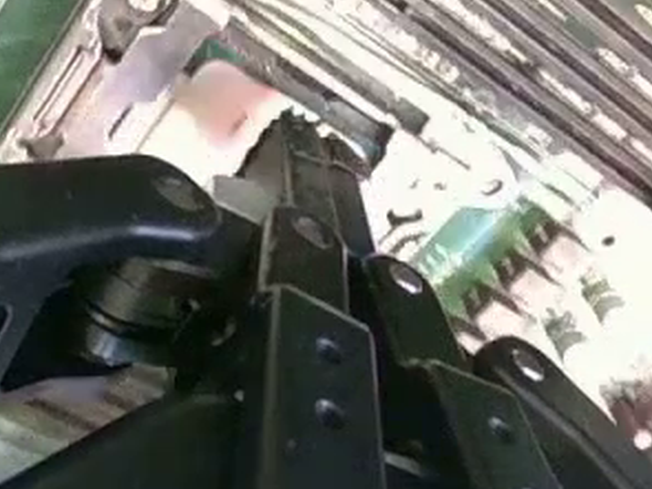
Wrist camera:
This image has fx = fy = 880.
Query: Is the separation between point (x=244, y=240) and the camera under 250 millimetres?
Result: Yes.
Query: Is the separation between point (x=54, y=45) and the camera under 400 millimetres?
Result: Yes.
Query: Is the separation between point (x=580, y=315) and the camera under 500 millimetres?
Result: Yes.
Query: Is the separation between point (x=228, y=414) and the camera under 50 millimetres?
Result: No.
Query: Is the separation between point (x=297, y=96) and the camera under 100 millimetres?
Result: No.
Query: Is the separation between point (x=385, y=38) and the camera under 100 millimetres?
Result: No.
